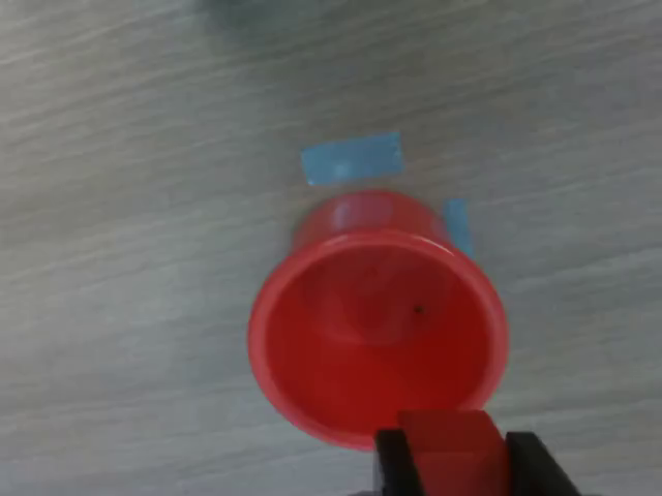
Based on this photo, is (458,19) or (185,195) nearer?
(458,19)

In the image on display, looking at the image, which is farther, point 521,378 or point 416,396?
point 521,378

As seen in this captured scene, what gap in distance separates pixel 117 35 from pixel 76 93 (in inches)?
1.25

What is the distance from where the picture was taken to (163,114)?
10.83 inches

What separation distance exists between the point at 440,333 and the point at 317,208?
79 millimetres

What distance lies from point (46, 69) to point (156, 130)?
5.1 cm

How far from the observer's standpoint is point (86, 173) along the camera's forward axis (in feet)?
0.942

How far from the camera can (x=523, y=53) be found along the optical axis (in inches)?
10.23

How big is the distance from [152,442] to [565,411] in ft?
0.722

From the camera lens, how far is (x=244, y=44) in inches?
10.33

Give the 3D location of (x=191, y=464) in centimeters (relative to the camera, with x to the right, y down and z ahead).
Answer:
(-7.6, 11.9, 35.3)

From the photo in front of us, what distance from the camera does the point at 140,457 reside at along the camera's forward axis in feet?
1.154

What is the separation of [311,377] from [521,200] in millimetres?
122

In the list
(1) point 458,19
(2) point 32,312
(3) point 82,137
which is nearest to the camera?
(1) point 458,19

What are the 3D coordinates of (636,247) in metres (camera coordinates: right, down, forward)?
(0.140, -0.001, 0.292)

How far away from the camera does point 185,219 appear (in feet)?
0.966

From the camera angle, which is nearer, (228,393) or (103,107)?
(103,107)

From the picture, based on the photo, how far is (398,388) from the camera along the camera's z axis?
269 mm

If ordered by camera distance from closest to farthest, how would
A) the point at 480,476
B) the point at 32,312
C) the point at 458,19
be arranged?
the point at 480,476
the point at 458,19
the point at 32,312

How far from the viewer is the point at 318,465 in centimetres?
35.0

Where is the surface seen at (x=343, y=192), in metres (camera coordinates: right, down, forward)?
(0.006, -0.026, 0.286)

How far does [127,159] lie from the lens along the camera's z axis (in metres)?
0.284

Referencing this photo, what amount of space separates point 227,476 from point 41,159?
195 millimetres
